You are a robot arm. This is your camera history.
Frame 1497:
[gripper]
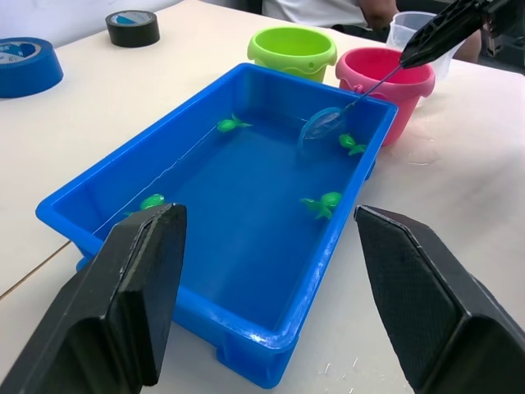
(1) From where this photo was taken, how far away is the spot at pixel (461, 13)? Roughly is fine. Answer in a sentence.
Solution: The spot at pixel (461, 13) appears at a camera distance of 10 inches.
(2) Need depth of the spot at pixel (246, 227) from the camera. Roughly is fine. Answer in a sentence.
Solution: In this image, the depth of the spot at pixel (246, 227) is roughly 11 inches.
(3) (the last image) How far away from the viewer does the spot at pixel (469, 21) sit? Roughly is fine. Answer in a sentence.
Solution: Relative to the camera, the spot at pixel (469, 21) sits at a depth of 10 inches.
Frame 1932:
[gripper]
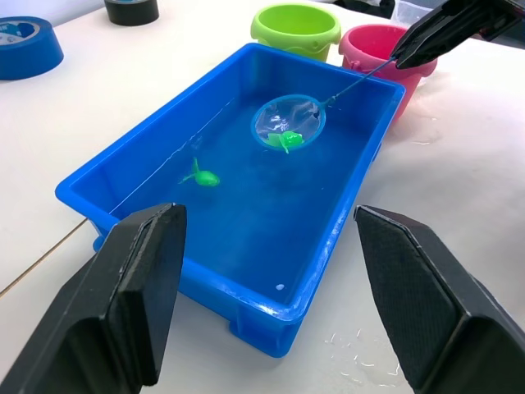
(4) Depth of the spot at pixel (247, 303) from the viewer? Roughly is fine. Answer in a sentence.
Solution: Measured from the camera, the spot at pixel (247, 303) is 7 inches away.
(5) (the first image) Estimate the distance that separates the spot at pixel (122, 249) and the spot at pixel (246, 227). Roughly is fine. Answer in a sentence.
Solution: Taking depth into account, the spot at pixel (122, 249) and the spot at pixel (246, 227) are 9 inches apart.
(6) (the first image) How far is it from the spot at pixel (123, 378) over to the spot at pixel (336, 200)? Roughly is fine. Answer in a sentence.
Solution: In the real scene, the spot at pixel (123, 378) and the spot at pixel (336, 200) are separated by 11 inches, point to point.
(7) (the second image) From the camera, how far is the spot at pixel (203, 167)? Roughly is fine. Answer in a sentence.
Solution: The scene depth at the spot at pixel (203, 167) is 13 inches.
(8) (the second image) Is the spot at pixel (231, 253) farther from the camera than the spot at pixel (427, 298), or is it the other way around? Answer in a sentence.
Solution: Comparing the spot at pixel (231, 253) with the spot at pixel (427, 298), the object at greater depth is the spot at pixel (231, 253).
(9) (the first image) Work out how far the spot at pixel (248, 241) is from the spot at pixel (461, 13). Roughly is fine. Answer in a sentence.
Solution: The distance of the spot at pixel (248, 241) from the spot at pixel (461, 13) is about 10 inches.
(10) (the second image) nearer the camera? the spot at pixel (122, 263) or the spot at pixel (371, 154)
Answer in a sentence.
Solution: Comparing the spot at pixel (122, 263) with the spot at pixel (371, 154), the nearer to the camera is the spot at pixel (122, 263).
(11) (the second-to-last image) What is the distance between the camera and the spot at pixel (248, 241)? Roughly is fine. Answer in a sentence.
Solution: The distance from the camera to the spot at pixel (248, 241) is 11 inches.
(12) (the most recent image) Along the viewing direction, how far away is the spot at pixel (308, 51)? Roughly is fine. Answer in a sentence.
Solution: The spot at pixel (308, 51) is at a depth of 15 inches.
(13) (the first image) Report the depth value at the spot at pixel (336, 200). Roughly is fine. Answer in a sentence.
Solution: From where the picture was taken, the spot at pixel (336, 200) is about 12 inches away.
